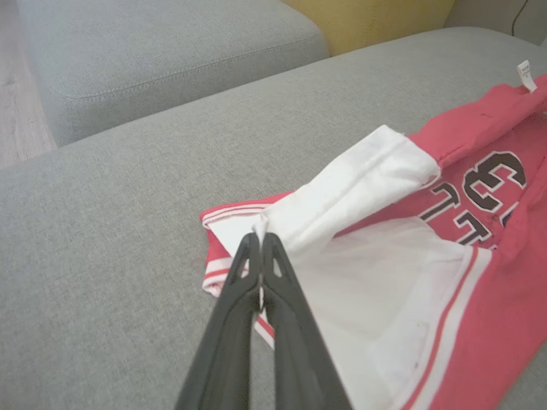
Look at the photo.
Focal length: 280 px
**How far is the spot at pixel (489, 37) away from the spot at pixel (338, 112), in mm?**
437 mm

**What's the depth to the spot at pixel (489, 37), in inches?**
20.6 in

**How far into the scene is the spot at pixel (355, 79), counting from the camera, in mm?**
372 mm

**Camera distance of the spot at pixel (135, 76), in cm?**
43.6 cm

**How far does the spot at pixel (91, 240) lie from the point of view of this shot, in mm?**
205 mm

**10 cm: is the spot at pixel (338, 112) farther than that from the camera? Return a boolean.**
True

